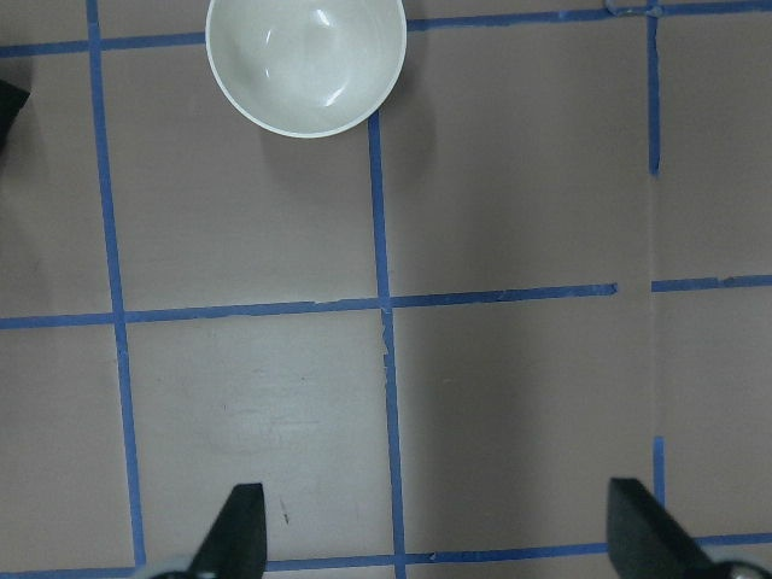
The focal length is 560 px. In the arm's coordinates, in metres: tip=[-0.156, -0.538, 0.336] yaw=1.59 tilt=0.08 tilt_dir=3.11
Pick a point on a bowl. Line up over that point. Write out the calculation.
Bowl: at (306, 66)
Going straight down, the gripper lands at: (405, 344)
Gap right in the picture ≈ -0.079 m
Gap up in the picture ≈ 0.242 m
Picture right, in the arm's axes = (cos(yaw), sin(yaw)) = (cos(1.59), sin(1.59)) = (-0.019, 1.000)
Picture up, in the arm's axes = (-sin(yaw), cos(yaw)) = (-1.000, -0.019)
Move = gap right · picture right + gap up · picture up = -0.079 · (-0.019, 1.000) + 0.242 · (-1.000, -0.019) = (-0.240, -0.084) m
Target = tip + move = (-0.156, -0.538) + (-0.240, -0.084) = (-0.396, -0.622) m
Length of the move = √((-0.240)² + (-0.084)²) = 0.254 m
Lined up to begin with (within 0.02 m)? 0.254 ≥ 0.02, so no
